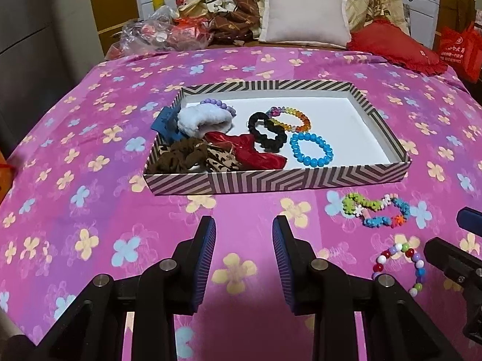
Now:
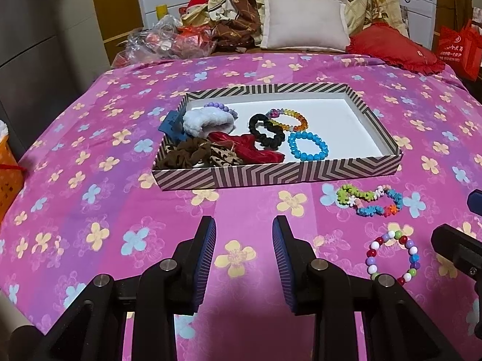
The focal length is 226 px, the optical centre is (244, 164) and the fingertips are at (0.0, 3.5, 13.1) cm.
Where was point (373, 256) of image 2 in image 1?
[380, 270]
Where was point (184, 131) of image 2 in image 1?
[178, 130]
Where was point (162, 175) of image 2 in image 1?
[155, 179]
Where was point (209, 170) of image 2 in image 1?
[206, 176]
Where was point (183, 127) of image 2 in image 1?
[177, 126]
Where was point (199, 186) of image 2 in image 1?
[195, 192]
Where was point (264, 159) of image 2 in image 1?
[266, 164]
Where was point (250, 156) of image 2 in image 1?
[250, 161]
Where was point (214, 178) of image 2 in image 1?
[211, 184]
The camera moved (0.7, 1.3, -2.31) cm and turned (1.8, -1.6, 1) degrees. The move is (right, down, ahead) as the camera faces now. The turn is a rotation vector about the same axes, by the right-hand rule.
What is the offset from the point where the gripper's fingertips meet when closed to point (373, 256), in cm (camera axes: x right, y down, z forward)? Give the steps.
In image 1: (380, 270)
Lens distortion: too large to triangulate
Depth ~ 18.9 cm
Right of the camera ~ 13.1 cm
Down from the camera ~ 9.3 cm
Offset = (right, down, depth) - fingertips = (13.1, 9.3, 18.9) - (0.0, 3.5, 13.1) = (13.1, 5.8, 5.8) cm
Is that point where the fingertips would close? no
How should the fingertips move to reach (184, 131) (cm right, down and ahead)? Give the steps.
In image 1: (178, 130)
Lens distortion: small
Corrected for the turn = (178, 130) rotated by (-1.8, 1.6, -1) degrees = (185, 139)
Parallax in y = 139 - 131 = 8 px, too small to triangulate
Depth ~ 33.2 cm
Right of the camera ~ -9.2 cm
Down from the camera ~ -5.0 cm
Offset = (right, down, depth) - fingertips = (-9.2, -5.0, 33.2) - (0.0, 3.5, 13.1) = (-9.2, -8.5, 20.1) cm
Is that point where the fingertips would close? no
